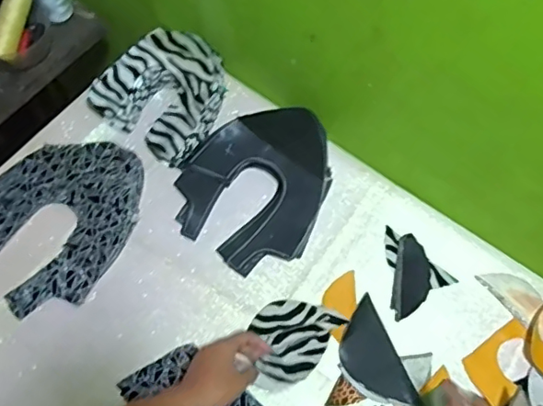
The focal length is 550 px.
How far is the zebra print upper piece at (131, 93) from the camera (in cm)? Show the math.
Opposite edges: (114, 128), (203, 39)
Real span ≈ 18.1 cm
Span in the image = √((203 - 114)² + (128 - 39)²) = 126 px
Distance = focal length × real span / span in the image = 550 × 18.1 / 126 = 79.0 cm
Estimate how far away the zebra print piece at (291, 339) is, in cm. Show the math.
Opposite edges: (250, 322), (348, 322)
Real span ≈ 11.8 cm
Span in the image = 348 - 250 = 98 px
Distance = focal length × real span / span in the image = 550 × 11.8 / 98 = 66.2 cm
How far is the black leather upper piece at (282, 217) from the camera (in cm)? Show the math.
Opposite edges: (245, 115), (245, 276)
Real span ≈ 21.7 cm
Span in the image = 276 - 115 = 161 px
Distance = focal length × real span / span in the image = 550 × 21.7 / 161 = 74.1 cm
